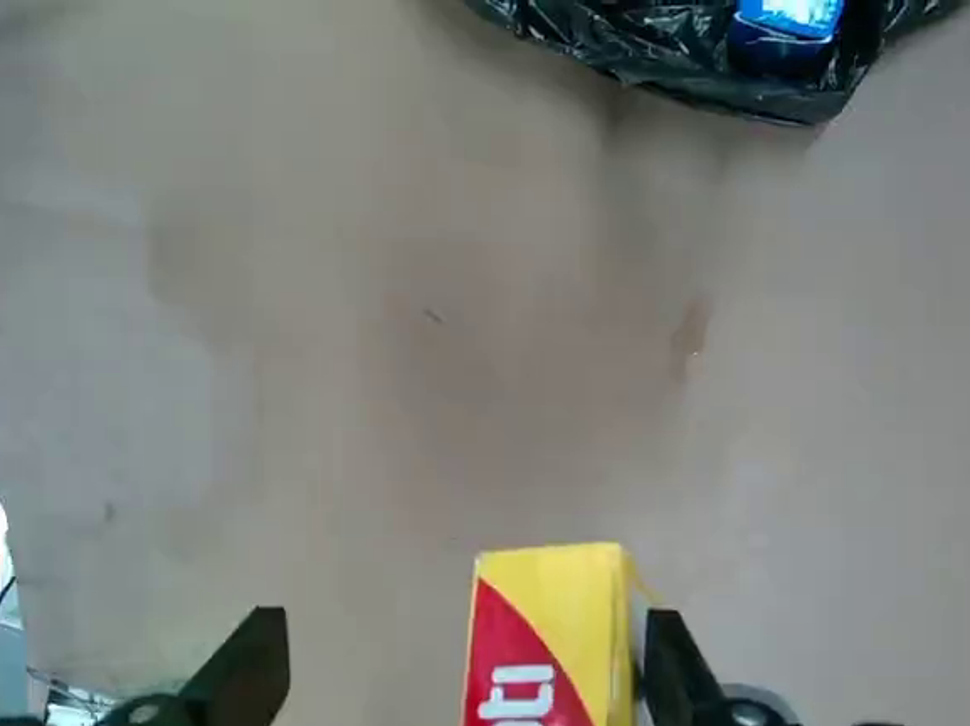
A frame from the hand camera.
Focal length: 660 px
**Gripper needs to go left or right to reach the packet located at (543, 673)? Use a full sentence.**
In the photo, the packet located at (543, 673) is found to the right of the gripper.

